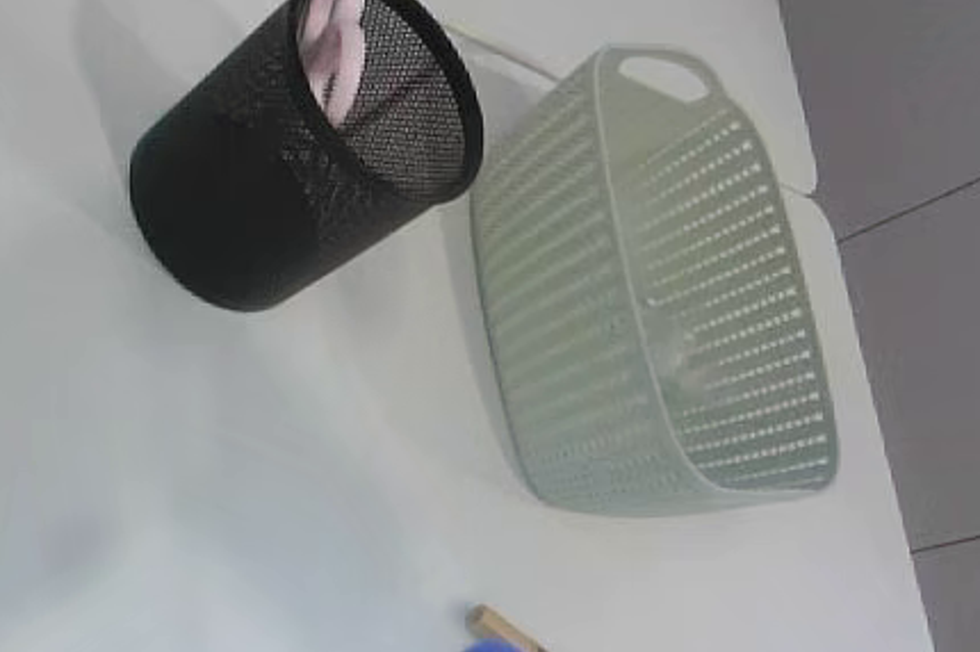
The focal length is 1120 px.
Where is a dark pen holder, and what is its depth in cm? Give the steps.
Position in the image: (254, 197)
Endpoints: (143, 231), (451, 45)
Span in pixels = √((451 - 143)² + (231 - 45)²) = 360 px
Actual span ≈ 12.8 cm
Distance from the camera = focal length · actual span / span in pixels = 1120 · 12.8 / 360 = 39.8 cm
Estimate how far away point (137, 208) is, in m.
0.406
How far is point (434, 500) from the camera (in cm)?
47.6
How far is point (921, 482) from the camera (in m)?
1.331
